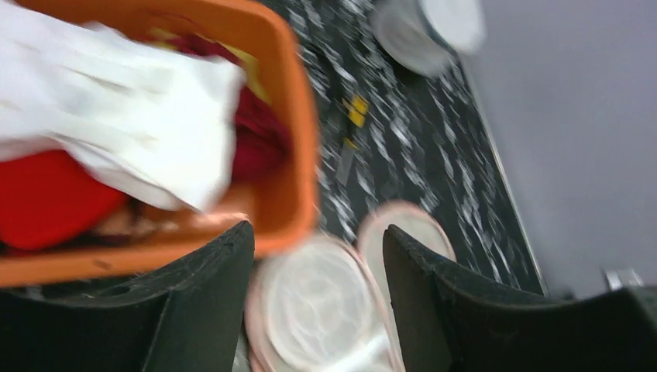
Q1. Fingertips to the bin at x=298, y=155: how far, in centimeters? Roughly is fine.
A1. around 22 centimeters

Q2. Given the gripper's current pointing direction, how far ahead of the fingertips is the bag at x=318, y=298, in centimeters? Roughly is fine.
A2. around 9 centimeters

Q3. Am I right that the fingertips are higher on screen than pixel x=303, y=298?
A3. yes

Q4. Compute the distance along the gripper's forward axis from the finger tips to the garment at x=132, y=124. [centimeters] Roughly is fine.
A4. around 15 centimeters

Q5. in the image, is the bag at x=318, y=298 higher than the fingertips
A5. no

